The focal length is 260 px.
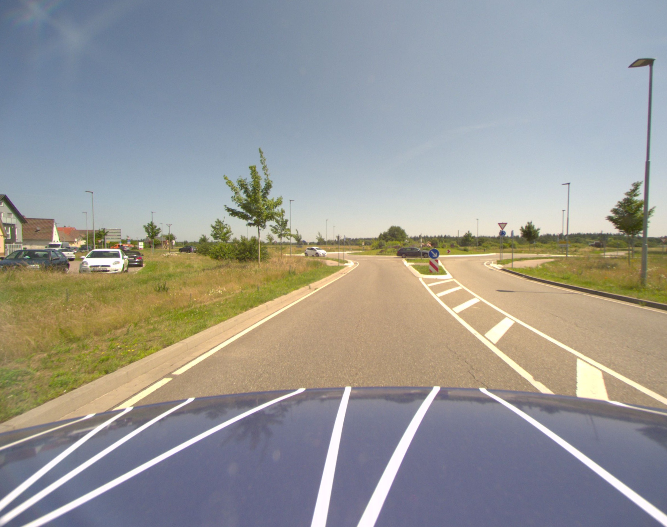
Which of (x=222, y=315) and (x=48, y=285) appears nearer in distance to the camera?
(x=222, y=315)

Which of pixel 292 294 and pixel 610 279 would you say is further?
pixel 610 279

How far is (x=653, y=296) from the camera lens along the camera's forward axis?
26.8ft

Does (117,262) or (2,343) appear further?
(117,262)

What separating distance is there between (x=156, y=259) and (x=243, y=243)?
17.4m

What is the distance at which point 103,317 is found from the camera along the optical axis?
564 cm

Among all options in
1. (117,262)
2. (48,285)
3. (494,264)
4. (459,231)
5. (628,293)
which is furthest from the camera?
(459,231)

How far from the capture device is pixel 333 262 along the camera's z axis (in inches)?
1156

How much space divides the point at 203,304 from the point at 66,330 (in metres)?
3.12

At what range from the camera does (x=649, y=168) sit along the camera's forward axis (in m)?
8.61

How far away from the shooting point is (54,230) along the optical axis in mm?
61958

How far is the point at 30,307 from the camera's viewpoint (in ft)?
21.3

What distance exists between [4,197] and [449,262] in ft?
251

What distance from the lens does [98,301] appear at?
7.33 meters

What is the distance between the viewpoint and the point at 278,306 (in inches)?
317

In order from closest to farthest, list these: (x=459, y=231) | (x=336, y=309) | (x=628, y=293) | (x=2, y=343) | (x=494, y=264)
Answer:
(x=2, y=343) → (x=336, y=309) → (x=628, y=293) → (x=494, y=264) → (x=459, y=231)

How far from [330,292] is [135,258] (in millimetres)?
20382

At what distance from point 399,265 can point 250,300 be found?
17.7m

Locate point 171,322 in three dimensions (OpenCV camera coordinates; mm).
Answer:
(-3590, 1306, 6108)

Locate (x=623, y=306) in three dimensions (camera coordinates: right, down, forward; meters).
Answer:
(9.21, 1.35, 7.80)

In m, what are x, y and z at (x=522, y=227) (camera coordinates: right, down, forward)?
(41.33, -7.93, 54.60)

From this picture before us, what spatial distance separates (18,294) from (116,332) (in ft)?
22.3

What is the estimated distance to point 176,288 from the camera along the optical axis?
9569 mm
